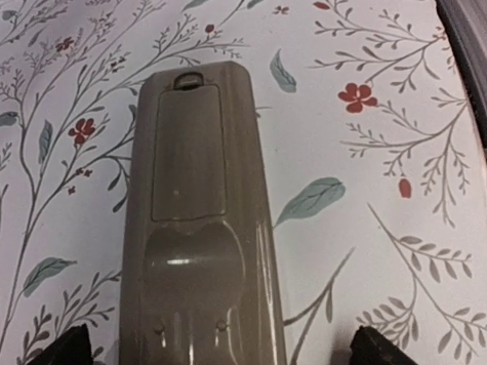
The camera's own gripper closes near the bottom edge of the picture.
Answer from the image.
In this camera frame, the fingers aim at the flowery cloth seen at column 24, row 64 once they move up.
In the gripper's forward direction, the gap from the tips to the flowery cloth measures 0.15 m.
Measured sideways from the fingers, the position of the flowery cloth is 0.14 m to the left.
